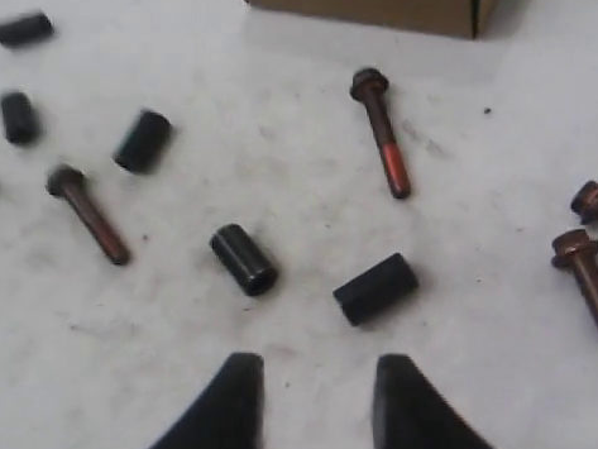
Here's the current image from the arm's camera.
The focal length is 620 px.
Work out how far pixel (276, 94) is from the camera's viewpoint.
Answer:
0.349m.
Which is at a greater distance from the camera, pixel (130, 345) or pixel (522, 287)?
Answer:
Pixel (130, 345).
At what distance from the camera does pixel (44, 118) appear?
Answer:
0.398m.
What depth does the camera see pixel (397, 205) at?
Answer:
0.292m.
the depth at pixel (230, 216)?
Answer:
0.319m.
